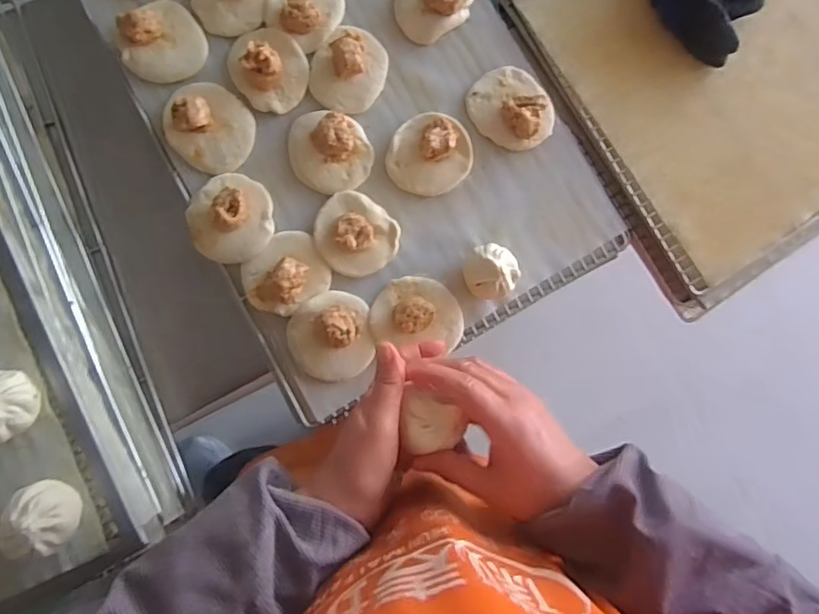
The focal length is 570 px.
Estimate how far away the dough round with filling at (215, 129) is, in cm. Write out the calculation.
Endpoints: (162, 127), (256, 127)
Real span ≈ 9.5 cm
Apparent span = 256 - 162 = 94 px
Distance = focal length * real span / apparent span = 570 * 9.5 / 94 = 57.6 cm
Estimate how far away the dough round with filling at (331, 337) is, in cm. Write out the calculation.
Endpoints: (331, 290), (330, 384)
Real span ≈ 9.3 cm
Apparent span = sqrt((331 - 330)^2 + (384 - 290)^2) = 94 px
Distance = focal length * real span / apparent span = 570 * 9.3 / 94 = 56.4 cm
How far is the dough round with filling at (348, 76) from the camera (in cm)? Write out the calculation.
Endpoints: (349, 25), (349, 114)
Real span ≈ 9.4 cm
Apparent span = 114 - 25 = 89 px
Distance = focal length * real span / apparent span = 570 * 9.4 / 89 = 60.2 cm
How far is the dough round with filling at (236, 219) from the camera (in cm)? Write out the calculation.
Endpoints: (230, 173), (230, 265)
Real span ≈ 9.1 cm
Apparent span = 265 - 173 = 92 px
Distance = focal length * real span / apparent span = 570 * 9.1 / 92 = 56.4 cm
